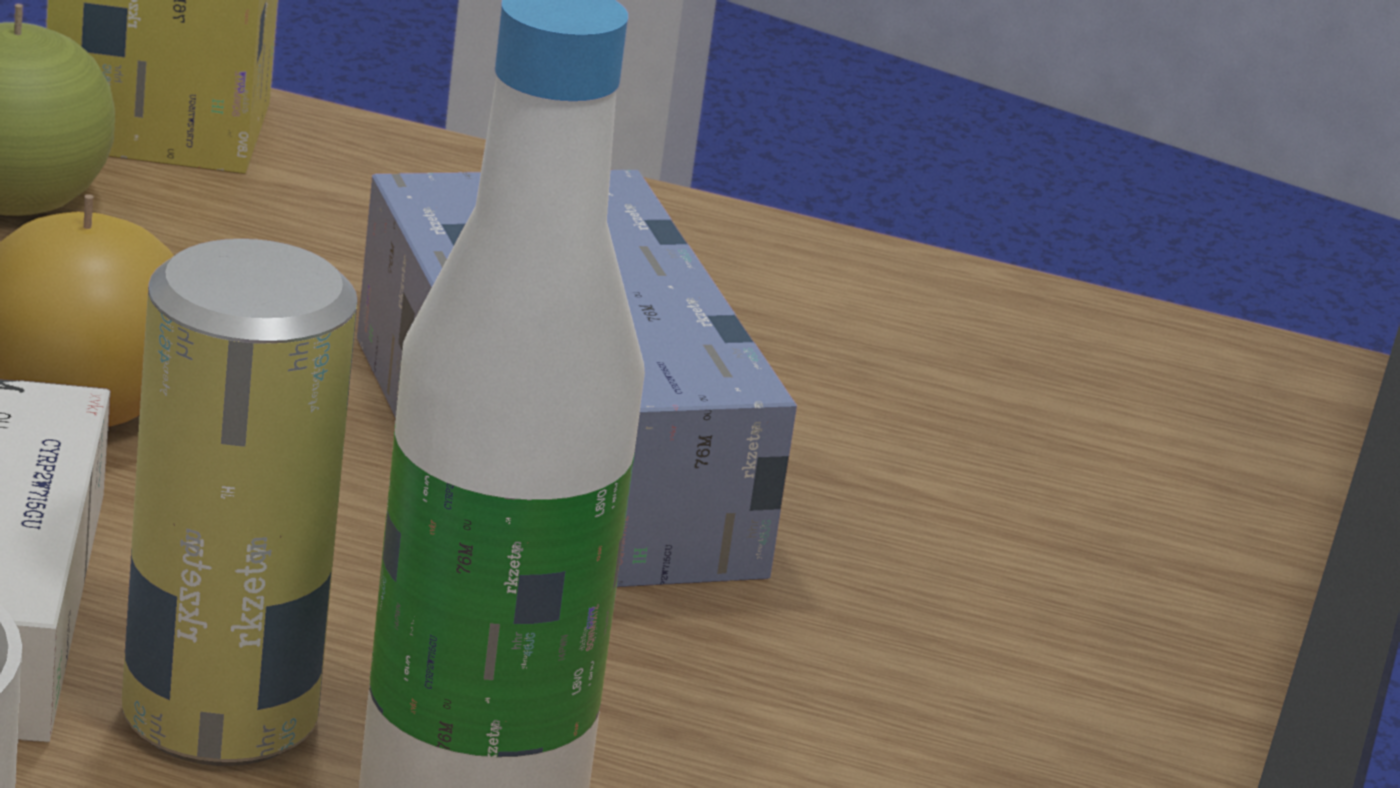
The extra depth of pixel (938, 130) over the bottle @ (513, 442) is 2.9 meters.
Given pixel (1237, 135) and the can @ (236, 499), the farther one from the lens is pixel (1237, 135).
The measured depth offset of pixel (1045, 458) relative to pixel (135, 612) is 0.2 meters.
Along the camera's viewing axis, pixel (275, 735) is 1.0 meters out.
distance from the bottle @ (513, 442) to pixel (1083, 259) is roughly 2.7 meters
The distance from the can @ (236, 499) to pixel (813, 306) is 0.4 meters.
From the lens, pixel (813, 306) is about 1.3 meters away.
